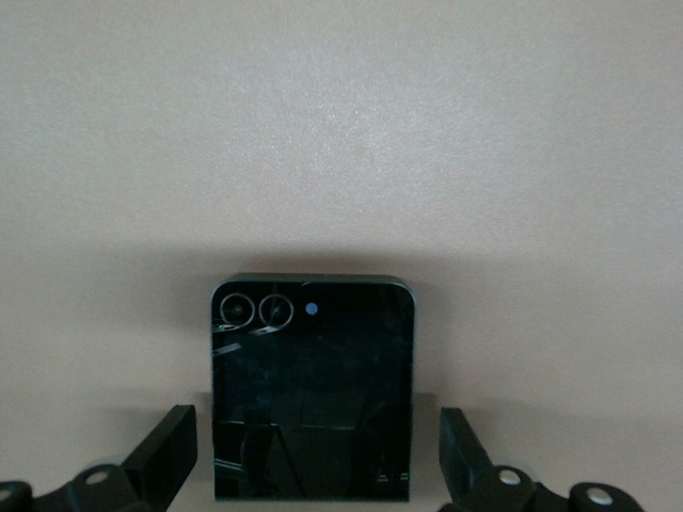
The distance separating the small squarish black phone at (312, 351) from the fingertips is 4.2cm.
